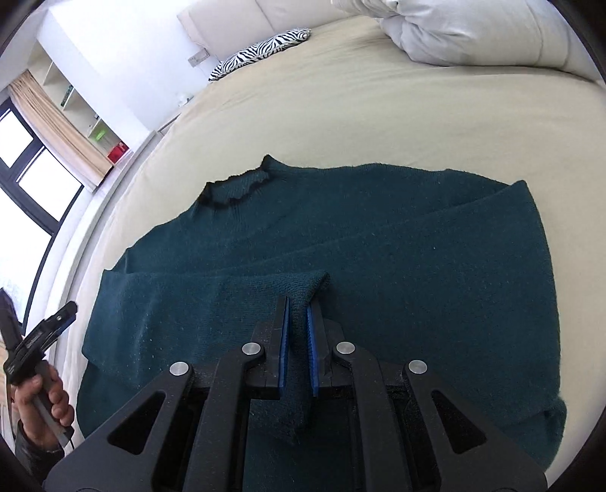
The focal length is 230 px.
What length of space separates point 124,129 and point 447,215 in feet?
7.562

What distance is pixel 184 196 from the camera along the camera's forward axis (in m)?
0.310

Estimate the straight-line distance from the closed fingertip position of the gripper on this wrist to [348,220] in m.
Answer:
0.071

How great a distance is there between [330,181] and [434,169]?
91 millimetres

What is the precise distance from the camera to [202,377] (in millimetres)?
67

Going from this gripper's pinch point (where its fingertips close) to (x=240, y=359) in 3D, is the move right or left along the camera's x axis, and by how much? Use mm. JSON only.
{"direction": "left", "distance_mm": 22}

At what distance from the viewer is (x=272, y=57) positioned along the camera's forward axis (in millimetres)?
765

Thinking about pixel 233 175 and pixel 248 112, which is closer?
pixel 233 175

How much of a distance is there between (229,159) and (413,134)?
243mm

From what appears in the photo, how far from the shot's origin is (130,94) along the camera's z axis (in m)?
1.233

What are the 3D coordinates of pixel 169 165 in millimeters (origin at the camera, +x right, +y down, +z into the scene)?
(-283, -170, 435)

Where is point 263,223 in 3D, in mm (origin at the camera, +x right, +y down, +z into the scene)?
(-31, -17, 202)

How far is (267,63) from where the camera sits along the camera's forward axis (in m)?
0.704

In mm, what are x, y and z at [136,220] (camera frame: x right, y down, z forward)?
(-305, -41, 361)

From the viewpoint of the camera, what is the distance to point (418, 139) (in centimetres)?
18.8

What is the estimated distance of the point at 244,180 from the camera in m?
0.243

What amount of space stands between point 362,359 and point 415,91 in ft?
1.056

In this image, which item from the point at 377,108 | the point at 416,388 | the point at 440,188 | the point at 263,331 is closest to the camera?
the point at 416,388

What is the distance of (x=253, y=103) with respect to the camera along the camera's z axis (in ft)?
1.381

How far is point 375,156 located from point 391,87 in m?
0.166

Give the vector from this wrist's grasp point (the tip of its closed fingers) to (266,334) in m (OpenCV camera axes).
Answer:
(-0.015, 0.003, -0.034)

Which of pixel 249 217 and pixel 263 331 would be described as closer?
pixel 263 331

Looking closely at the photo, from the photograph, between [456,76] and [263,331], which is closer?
[263,331]

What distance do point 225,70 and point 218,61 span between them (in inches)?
24.25

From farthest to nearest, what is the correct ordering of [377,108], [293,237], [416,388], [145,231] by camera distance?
[145,231], [377,108], [293,237], [416,388]

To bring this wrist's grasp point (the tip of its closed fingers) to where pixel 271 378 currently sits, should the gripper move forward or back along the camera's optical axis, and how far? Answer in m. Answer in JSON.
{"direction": "back", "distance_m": 0.056}

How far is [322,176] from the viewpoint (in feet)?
0.635
